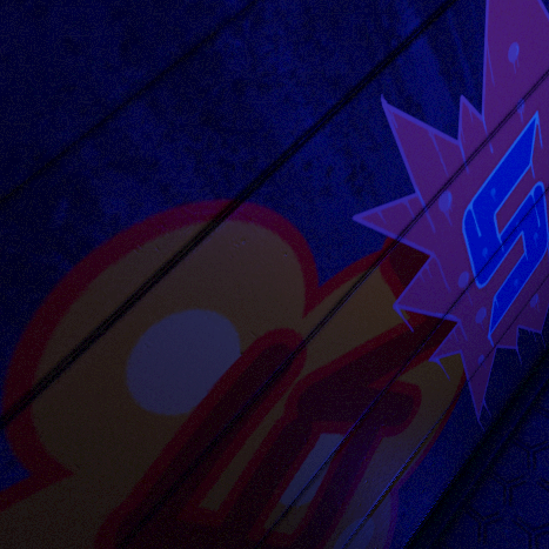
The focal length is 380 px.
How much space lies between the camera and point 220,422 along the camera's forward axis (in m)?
1.98

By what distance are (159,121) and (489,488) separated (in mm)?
4114

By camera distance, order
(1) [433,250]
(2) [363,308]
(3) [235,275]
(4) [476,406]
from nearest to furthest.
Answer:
1. (3) [235,275]
2. (2) [363,308]
3. (1) [433,250]
4. (4) [476,406]

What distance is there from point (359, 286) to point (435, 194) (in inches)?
30.9

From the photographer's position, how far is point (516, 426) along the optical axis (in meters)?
3.61

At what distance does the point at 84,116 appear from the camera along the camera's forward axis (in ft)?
4.01

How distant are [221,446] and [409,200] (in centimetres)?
177

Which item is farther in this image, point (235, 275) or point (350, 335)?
point (350, 335)

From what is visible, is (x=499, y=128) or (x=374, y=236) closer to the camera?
(x=374, y=236)

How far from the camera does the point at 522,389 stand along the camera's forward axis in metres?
3.76

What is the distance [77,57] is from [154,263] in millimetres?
749

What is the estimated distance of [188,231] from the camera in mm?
1634

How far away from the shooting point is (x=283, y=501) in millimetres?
2396

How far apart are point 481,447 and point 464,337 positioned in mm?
1480

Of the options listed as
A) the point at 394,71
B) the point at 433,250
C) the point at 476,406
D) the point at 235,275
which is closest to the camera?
the point at 235,275

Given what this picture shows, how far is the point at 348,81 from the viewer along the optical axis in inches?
71.7

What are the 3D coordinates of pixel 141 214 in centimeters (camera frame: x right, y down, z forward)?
(-52, -24, 152)

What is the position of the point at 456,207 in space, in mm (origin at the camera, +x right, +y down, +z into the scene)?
(1238, -451, 2478)

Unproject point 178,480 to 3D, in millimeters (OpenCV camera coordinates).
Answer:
(-487, 1055, 1948)

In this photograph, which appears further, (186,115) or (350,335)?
(350,335)

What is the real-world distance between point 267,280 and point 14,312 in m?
1.03

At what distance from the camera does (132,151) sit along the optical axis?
57.1 inches

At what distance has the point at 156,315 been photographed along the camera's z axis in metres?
1.66
